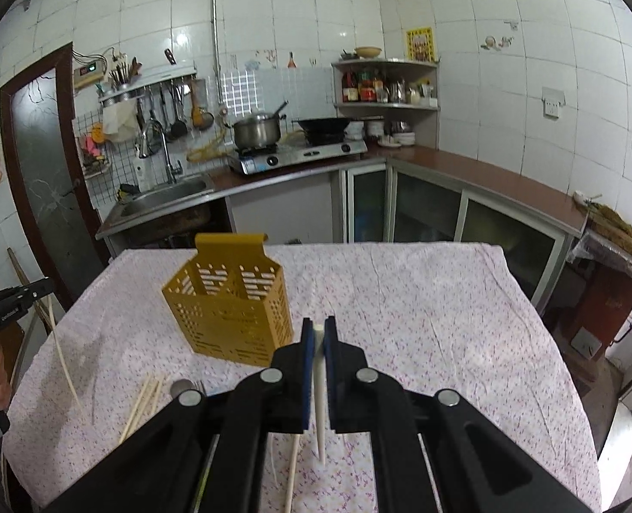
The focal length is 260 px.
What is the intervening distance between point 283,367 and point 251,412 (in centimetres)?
2.6

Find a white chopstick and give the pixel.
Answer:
[320,397]

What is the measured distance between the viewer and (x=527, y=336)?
0.318 meters

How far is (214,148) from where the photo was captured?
1.431m

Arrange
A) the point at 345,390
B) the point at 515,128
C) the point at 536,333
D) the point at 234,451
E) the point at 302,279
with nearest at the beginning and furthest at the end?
the point at 234,451 < the point at 345,390 < the point at 536,333 < the point at 302,279 < the point at 515,128

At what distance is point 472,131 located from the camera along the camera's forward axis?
4.436ft

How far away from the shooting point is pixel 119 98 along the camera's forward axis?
0.937 m

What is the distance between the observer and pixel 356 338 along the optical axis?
381 mm

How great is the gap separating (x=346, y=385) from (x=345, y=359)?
14 millimetres

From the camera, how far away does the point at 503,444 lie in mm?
42

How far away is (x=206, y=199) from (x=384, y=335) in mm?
921

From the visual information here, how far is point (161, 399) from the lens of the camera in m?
0.292

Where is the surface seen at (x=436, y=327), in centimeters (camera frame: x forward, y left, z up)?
(37.8, -19.0, -11.3)

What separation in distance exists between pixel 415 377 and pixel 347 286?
0.720 ft

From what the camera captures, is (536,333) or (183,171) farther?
(183,171)

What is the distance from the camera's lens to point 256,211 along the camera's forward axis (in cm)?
122.4

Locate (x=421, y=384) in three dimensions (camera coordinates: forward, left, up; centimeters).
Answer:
(30.0, -13.9, -17.0)

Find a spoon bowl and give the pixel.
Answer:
(182, 387)

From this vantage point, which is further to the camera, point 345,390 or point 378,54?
point 378,54
